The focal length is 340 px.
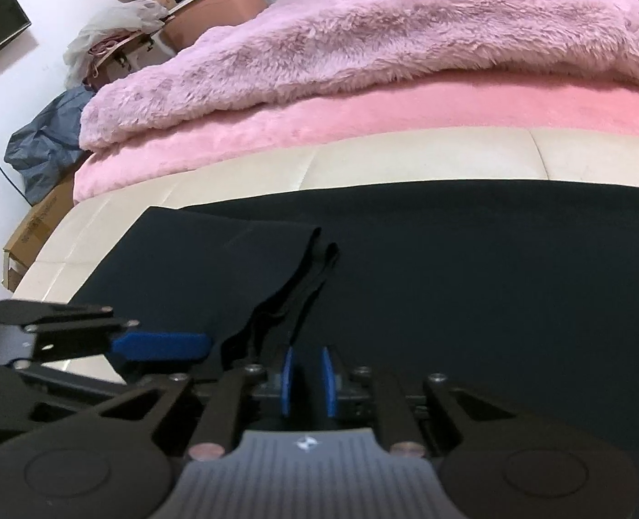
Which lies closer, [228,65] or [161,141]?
[228,65]

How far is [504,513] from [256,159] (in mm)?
369

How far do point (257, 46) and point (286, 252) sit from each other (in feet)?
0.99

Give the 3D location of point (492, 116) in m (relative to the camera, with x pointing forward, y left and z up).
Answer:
(0.262, -0.156, 0.129)

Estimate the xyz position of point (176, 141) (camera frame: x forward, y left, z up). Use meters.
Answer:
(0.458, 0.211, 0.178)

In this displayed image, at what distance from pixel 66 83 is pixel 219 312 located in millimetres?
1729

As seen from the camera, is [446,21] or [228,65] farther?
[228,65]

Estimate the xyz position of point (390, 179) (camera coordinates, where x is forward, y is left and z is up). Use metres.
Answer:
(0.254, -0.054, 0.061)

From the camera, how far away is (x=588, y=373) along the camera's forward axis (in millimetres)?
108

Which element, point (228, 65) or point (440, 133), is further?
point (228, 65)

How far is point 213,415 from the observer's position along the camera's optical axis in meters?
0.07

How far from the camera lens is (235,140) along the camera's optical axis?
40.5 cm

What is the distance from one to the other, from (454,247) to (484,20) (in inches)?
10.02

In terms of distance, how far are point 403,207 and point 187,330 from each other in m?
0.15

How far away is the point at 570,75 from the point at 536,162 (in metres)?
0.16

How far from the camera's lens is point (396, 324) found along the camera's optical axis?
0.543 ft

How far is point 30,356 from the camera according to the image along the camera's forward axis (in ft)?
0.34

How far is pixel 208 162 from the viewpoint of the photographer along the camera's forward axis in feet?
1.36

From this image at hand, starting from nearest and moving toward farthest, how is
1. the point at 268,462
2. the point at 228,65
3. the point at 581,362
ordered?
the point at 268,462 → the point at 581,362 → the point at 228,65

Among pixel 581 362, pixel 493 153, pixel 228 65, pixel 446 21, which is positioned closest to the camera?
pixel 581 362

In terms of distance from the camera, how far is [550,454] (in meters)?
0.05

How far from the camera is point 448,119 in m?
0.28

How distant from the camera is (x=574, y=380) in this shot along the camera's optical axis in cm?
11.0
